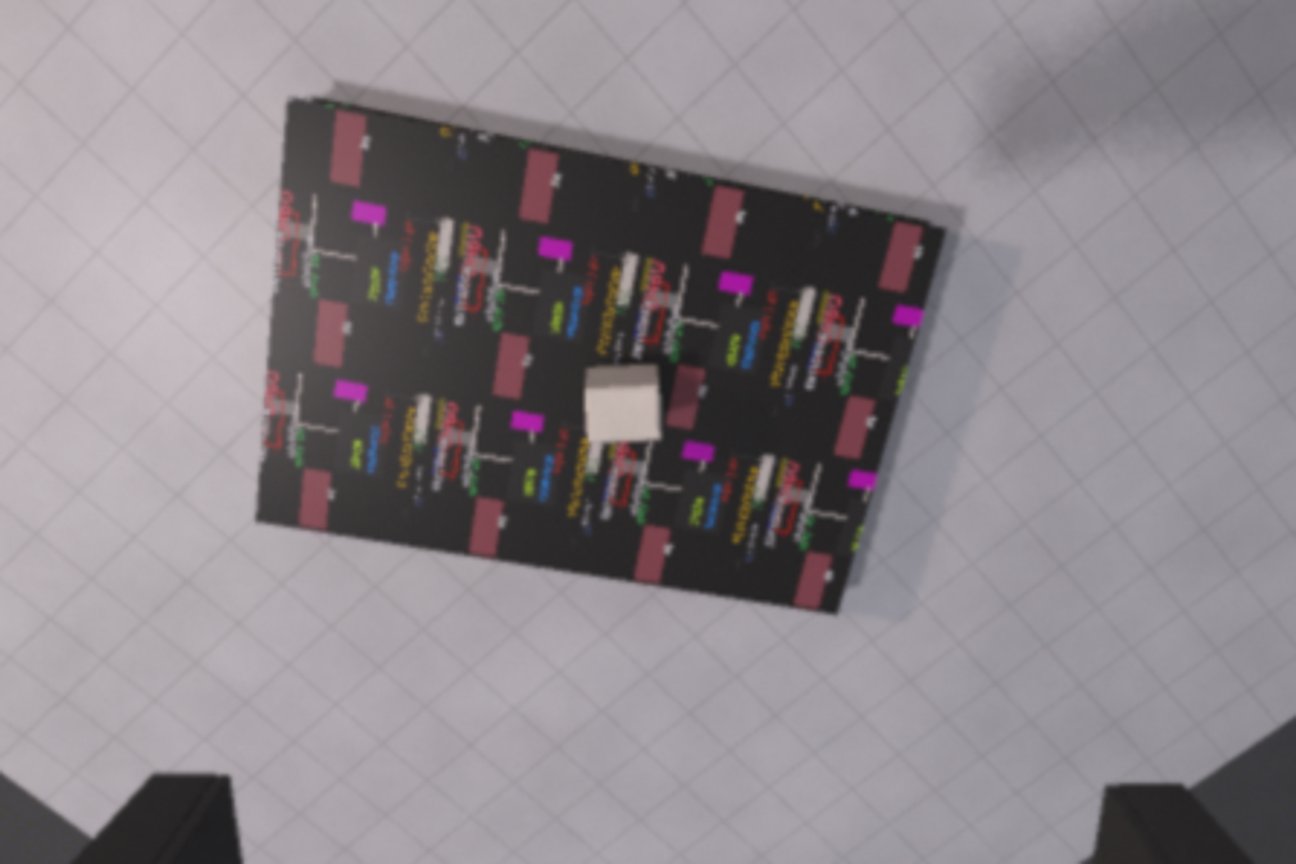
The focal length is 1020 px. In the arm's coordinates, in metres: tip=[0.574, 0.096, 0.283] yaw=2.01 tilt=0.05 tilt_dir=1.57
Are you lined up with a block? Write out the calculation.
Block: pixel (621, 404)
Spot straight below the gripper: (636, 325)
Offset right in the picture ≈ -0.006 m
Offset up in the picture ≈ -0.023 m
Picture right, in the arm's axes = (cos(yaw), sin(yaw)) = (cos(2.01), sin(2.01)) = (-0.425, 0.905)
Picture up, in the arm's axes = (-sin(yaw), cos(yaw)) = (-0.905, -0.425)
Move = offset right × picture right + offset up × picture up = -0.006 × (-0.425, 0.905) + (-0.023) × (-0.905, -0.425) = (0.023, 0.004) m
New position = tip + move = (0.574, 0.096) + (0.023, 0.004) = (0.597, 0.100) m
Distance to move = √(0.023² + 0.004²) = 0.023 m
Lined up (within 0.02 m)? 0.023 ≥ 0.02, so no
